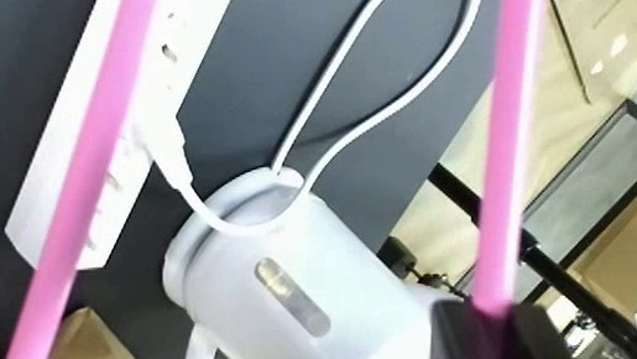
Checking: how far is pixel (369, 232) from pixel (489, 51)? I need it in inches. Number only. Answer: 7.9
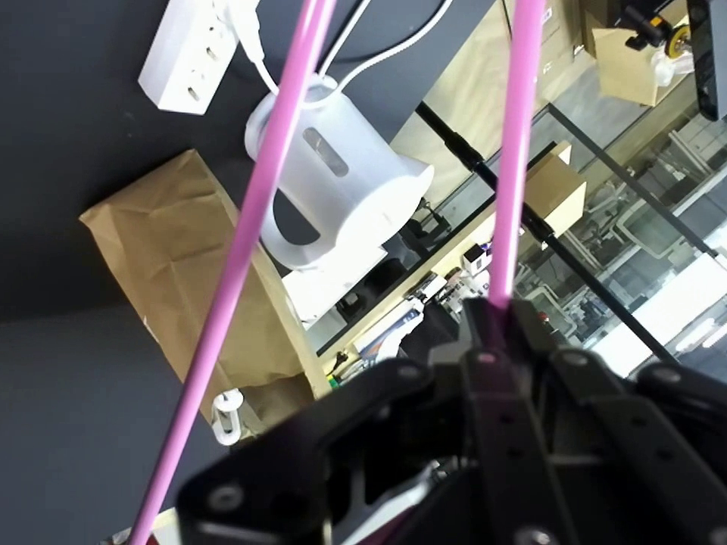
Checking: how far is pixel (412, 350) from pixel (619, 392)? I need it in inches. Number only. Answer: 80.9
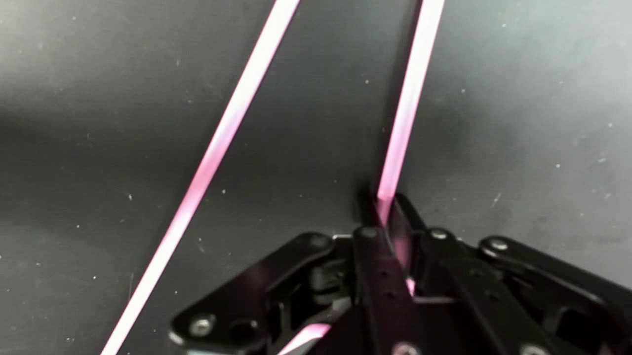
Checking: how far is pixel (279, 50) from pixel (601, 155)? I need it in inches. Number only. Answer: 5.8
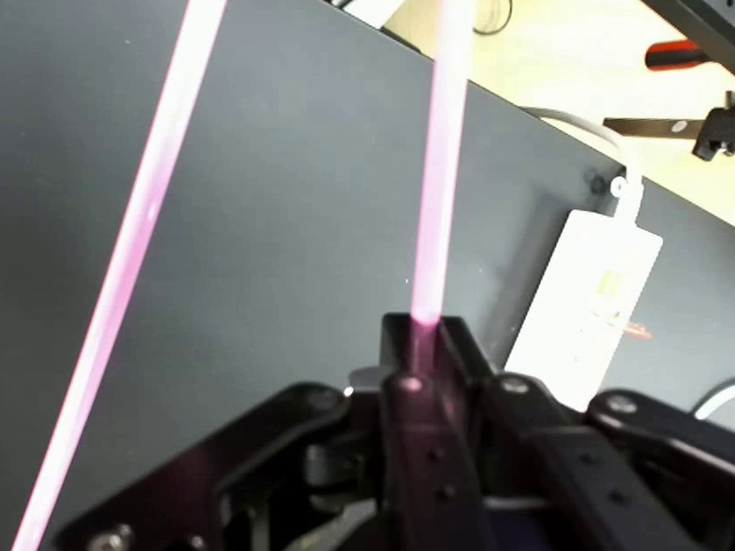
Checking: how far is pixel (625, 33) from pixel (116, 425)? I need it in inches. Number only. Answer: 55.4
